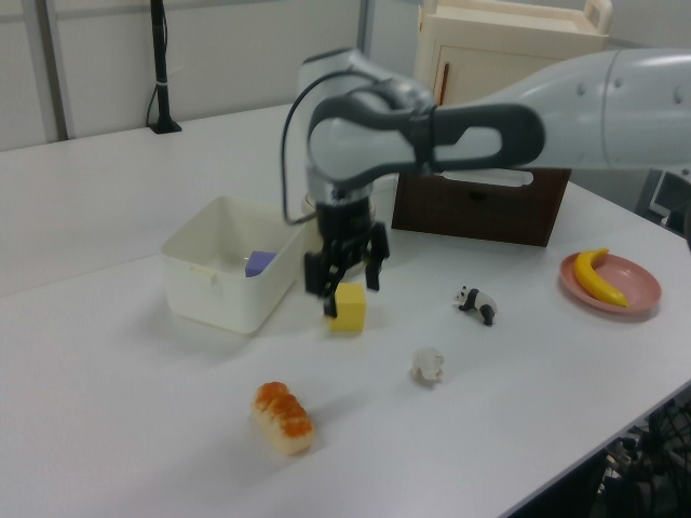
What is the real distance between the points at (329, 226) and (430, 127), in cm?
26.3
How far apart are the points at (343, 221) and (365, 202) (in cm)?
3.9
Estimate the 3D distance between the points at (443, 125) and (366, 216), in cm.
25.8
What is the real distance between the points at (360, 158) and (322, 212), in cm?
19.6
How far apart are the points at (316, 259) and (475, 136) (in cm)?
31.1
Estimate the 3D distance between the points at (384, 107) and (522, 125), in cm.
16.4
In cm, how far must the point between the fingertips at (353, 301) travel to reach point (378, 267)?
6.2
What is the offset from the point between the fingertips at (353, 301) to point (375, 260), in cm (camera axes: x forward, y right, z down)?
-0.5, 3.1, -6.0
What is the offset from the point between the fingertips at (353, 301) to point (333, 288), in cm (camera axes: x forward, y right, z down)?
-5.9, -2.9, -2.1
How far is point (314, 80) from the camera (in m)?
0.784
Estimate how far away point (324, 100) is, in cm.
78.9
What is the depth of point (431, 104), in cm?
77.3
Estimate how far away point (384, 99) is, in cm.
72.2
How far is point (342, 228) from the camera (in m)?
0.867
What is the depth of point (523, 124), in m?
0.608
